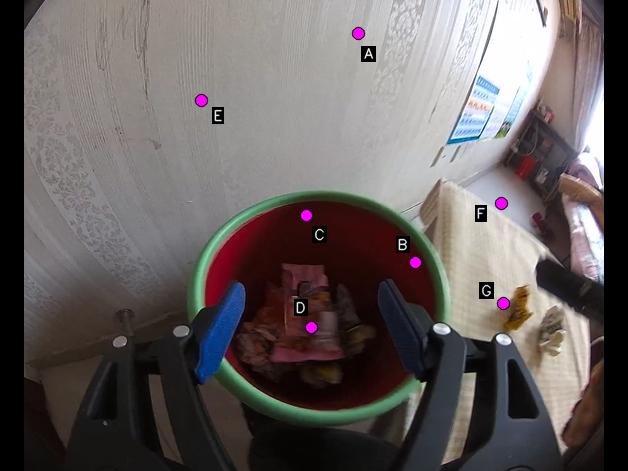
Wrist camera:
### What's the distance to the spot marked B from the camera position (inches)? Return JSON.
{"result_in": 9.7}

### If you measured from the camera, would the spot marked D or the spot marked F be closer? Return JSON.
{"result": "spot marked D"}

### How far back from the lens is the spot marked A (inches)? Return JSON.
{"result_in": 9.2}

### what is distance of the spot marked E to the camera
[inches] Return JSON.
{"result_in": 8.5}

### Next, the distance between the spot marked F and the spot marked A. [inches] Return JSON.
{"result_in": 65.9}

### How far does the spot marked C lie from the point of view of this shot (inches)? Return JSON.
{"result_in": 11.3}

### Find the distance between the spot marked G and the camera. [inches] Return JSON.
{"result_in": 9.5}

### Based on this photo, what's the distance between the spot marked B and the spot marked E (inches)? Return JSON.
{"result_in": 12.3}

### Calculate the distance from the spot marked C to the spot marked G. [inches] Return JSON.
{"result_in": 12.3}

